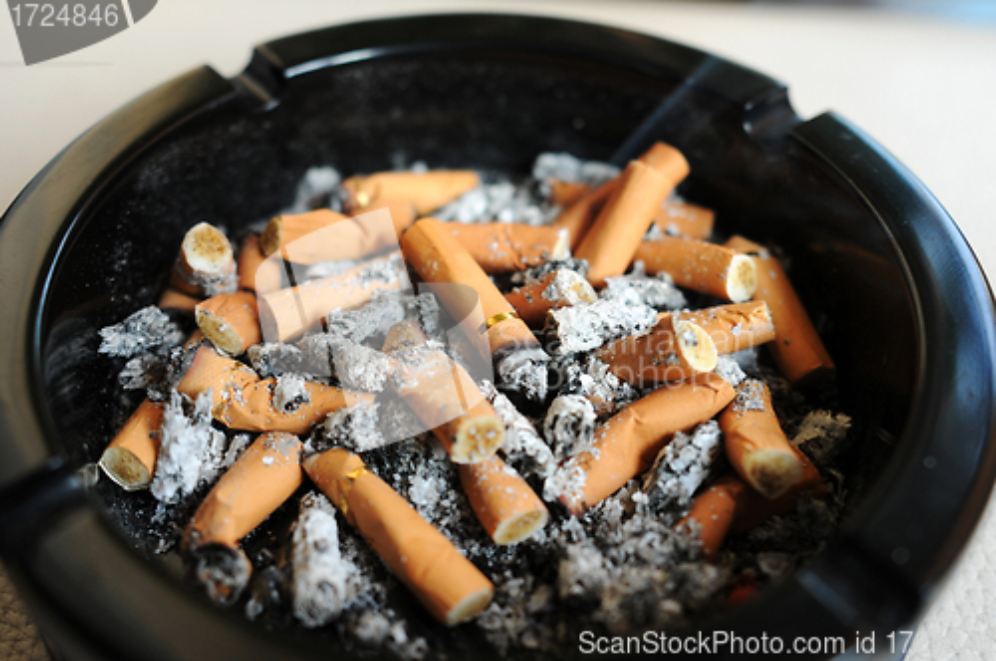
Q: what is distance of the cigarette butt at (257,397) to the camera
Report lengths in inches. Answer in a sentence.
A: The camera is 4.5 in from the cigarette butt at (257,397).
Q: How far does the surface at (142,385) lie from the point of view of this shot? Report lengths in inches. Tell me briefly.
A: 4.9 in.
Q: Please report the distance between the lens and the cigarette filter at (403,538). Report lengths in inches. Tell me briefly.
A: Around 4.0 in.
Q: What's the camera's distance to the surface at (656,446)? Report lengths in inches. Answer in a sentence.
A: The camera is 4.5 in from the surface at (656,446).
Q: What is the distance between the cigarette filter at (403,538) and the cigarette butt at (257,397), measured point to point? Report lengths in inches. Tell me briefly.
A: 1.2 in
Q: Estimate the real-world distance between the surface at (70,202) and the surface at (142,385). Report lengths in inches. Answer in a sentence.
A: I'd say 1.1 in.
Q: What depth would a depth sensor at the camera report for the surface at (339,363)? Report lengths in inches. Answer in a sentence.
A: I'd estimate 4.5 in.
